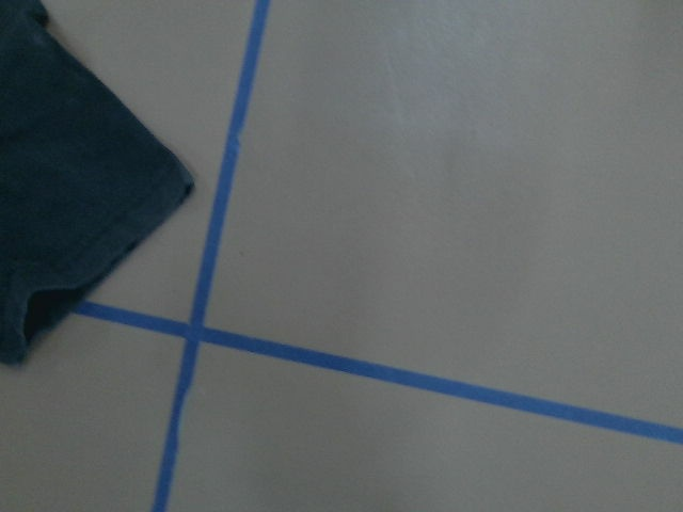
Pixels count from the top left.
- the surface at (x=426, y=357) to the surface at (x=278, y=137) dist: 6.9 inches
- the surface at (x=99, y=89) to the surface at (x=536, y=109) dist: 11.6 inches
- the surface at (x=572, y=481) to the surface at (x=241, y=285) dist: 9.8 inches
